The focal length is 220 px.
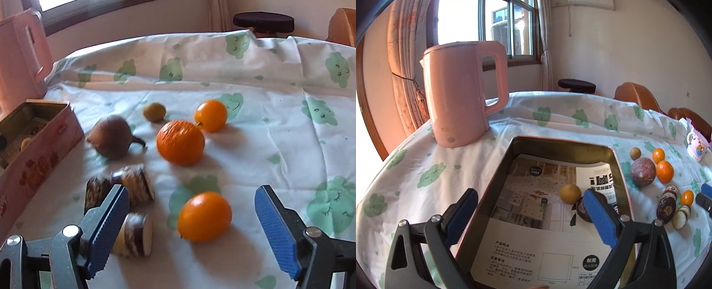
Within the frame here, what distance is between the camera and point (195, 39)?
351mm

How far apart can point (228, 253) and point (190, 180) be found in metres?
0.08

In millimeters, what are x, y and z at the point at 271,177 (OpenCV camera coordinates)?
(84, 30, 180)

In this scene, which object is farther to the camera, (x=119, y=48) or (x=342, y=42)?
(x=342, y=42)

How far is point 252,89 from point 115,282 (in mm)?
294

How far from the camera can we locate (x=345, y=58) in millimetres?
252

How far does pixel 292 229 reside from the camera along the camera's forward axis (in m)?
0.07

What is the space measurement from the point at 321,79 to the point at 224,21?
214.1 centimetres

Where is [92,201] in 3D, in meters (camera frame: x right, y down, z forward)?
(-0.071, 0.048, 0.163)

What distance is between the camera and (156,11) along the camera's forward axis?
4.881ft

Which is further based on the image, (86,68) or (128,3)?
(128,3)

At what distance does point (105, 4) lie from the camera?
45.00 inches

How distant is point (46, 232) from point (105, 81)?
295 mm

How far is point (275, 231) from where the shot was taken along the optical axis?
0.08 m

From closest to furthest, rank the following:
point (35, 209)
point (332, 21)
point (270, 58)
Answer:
point (35, 209), point (270, 58), point (332, 21)

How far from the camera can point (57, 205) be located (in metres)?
0.19

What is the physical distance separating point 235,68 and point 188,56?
87 mm

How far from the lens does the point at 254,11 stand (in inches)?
73.67

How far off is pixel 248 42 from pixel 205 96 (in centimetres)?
12.7

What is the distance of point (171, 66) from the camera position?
35.9cm

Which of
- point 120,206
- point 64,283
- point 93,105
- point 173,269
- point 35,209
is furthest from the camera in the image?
point 93,105

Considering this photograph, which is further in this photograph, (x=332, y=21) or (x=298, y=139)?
(x=332, y=21)

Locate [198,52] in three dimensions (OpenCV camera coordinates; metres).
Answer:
(0.035, -0.158, 0.344)
